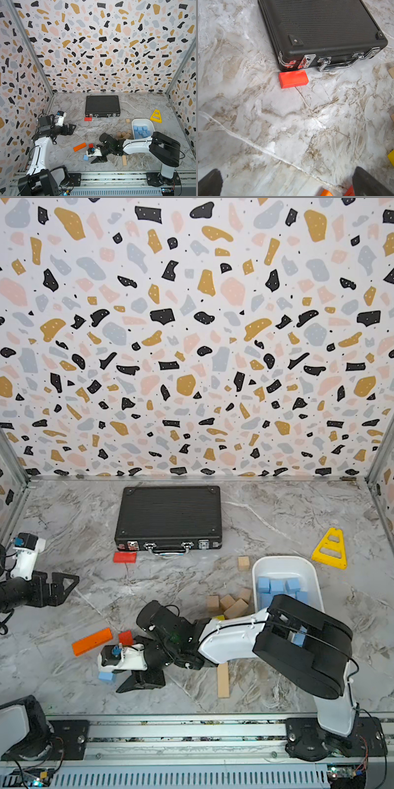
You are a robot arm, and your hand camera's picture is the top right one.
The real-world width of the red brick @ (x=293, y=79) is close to 0.03 m.
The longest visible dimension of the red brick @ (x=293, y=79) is 0.06 m.
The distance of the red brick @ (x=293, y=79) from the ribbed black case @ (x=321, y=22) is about 0.14 m.
